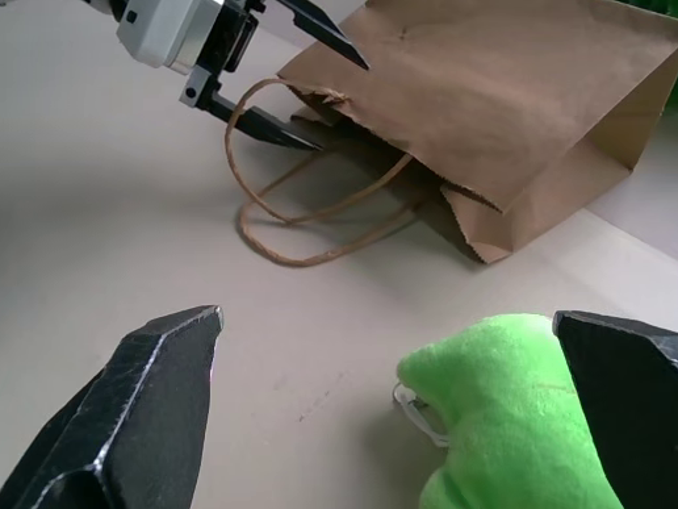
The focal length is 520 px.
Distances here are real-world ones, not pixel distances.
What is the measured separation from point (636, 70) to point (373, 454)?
0.238m

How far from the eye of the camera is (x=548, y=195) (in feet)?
1.008

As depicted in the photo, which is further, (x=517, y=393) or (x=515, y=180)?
(x=515, y=180)

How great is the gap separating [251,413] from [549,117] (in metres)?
0.215

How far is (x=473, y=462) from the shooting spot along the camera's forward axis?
0.171 metres

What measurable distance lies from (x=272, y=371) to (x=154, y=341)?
0.591ft

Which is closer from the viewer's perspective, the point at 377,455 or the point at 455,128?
the point at 377,455

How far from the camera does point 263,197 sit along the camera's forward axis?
0.340 meters

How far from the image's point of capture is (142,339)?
0.255 ft

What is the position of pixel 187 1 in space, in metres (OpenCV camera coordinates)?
(-0.082, -0.136, 0.281)

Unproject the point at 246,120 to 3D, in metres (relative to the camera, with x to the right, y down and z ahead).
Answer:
(-0.060, -0.086, 0.336)

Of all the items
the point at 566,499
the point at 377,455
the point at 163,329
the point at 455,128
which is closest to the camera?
the point at 163,329

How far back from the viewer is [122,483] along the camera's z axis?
0.060 metres

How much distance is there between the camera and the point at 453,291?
28.0 cm

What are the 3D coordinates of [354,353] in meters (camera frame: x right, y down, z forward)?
(0.008, 0.049, 0.257)

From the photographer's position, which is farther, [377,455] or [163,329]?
[377,455]

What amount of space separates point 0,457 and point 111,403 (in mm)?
219

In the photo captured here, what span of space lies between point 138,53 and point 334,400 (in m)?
0.215

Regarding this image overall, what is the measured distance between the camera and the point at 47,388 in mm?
252

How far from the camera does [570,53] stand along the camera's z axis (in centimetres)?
29.3

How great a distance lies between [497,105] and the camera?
291 mm

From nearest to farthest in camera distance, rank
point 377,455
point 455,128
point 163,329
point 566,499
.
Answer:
point 163,329 → point 566,499 → point 377,455 → point 455,128

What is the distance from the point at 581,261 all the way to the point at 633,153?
0.322 feet
